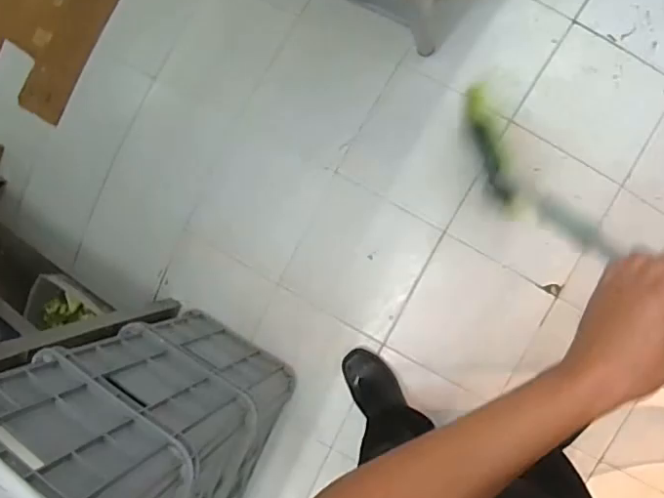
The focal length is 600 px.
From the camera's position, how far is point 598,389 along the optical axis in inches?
15.85

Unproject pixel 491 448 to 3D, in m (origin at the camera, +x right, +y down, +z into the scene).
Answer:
(0.112, 0.143, 0.405)

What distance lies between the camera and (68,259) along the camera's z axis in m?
1.691

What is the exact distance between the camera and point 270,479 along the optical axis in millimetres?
1483

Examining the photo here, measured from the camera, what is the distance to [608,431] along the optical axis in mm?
1324

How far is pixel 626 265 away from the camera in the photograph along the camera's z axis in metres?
0.445

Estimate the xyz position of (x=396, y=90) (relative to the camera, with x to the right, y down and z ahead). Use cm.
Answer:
(13.7, -38.1, 141.5)

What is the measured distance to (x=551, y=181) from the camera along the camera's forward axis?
1.313 meters

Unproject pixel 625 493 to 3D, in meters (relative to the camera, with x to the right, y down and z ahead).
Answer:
(0.742, 0.635, 1.334)

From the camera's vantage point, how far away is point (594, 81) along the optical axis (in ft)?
4.259

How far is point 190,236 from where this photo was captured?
5.214 feet

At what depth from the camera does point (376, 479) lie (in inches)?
16.22
